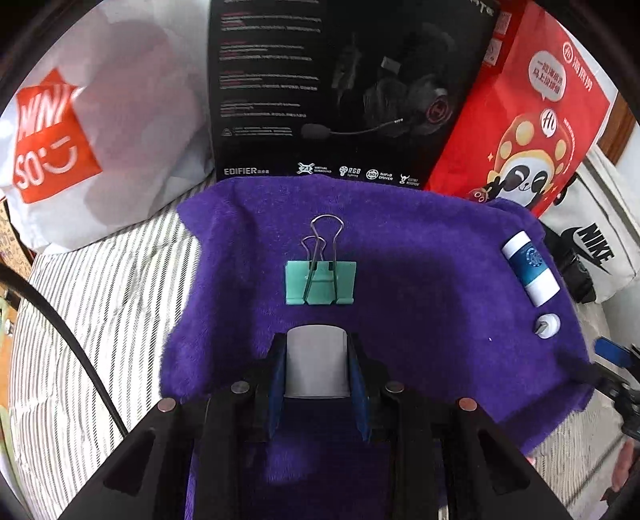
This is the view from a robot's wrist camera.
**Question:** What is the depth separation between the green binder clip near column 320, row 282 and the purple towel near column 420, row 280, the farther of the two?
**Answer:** 29 mm.

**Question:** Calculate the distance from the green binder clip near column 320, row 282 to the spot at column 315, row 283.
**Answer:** 3 mm.

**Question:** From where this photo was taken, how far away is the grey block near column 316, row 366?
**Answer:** 94 mm.

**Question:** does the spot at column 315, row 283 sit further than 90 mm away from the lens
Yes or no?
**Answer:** Yes.

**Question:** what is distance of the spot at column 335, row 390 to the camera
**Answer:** 90 mm.

